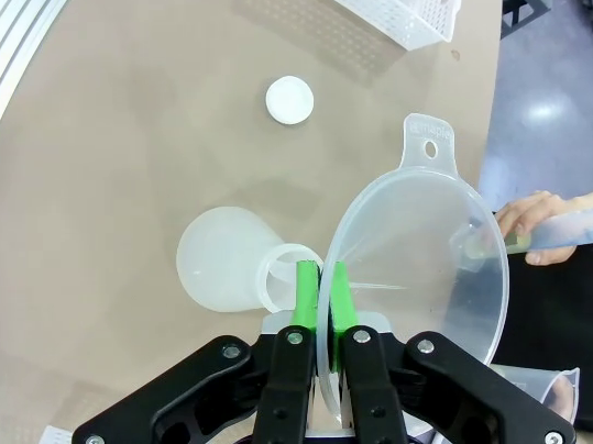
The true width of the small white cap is 5.4 cm.
